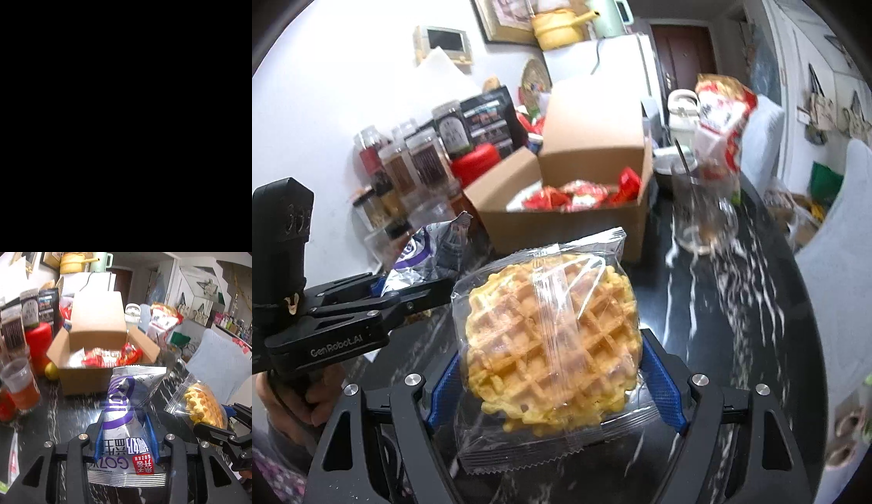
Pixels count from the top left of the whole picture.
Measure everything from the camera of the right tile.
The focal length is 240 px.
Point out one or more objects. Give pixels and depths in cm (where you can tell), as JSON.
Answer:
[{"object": "clear-wrapped waffle", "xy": [550, 334]}, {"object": "black marble-veined table", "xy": [737, 310], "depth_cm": 20.9}]

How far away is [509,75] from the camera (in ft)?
2.49

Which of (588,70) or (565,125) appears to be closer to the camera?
(565,125)

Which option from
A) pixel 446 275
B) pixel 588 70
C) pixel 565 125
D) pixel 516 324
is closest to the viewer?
pixel 516 324

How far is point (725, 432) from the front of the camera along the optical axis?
12.6 cm

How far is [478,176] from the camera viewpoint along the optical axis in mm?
420

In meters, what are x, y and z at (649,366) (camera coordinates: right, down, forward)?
(0.039, 0.043, 0.089)

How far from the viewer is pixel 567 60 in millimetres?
810

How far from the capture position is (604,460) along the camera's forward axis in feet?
0.48

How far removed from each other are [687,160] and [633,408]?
0.45 m

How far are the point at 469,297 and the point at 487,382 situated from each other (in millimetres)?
41

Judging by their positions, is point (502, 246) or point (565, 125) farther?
point (565, 125)

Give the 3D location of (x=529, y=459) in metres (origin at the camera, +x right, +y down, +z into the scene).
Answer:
(-0.025, 0.169, 0.156)

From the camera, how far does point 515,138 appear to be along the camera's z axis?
49.5cm

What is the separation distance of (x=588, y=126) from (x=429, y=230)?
43.4 cm

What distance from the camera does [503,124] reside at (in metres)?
0.47

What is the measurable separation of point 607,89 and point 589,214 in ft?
1.31

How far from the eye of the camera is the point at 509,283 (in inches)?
4.23
